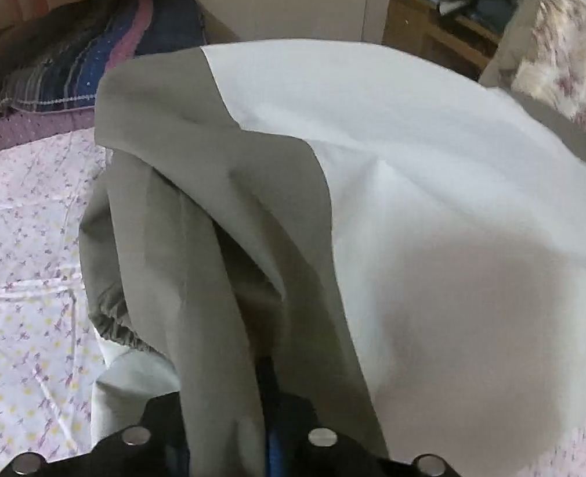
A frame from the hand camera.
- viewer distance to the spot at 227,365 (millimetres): 89
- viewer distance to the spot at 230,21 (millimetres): 2062
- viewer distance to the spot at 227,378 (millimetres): 86
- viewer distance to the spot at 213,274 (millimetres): 109
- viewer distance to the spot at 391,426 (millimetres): 147
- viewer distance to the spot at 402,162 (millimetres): 221
